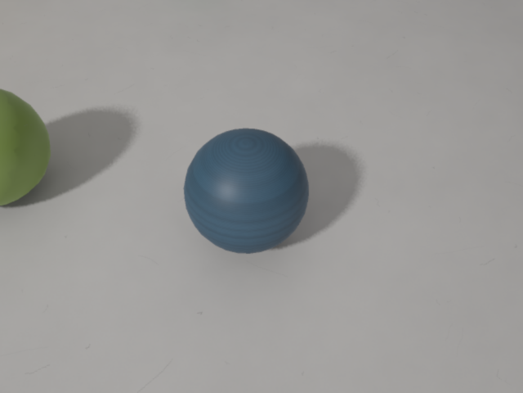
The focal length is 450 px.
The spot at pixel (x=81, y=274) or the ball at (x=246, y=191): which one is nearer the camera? The ball at (x=246, y=191)
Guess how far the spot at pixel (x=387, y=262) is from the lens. Approximately 21.3cm
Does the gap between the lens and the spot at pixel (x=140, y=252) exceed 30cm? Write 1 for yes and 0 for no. 0
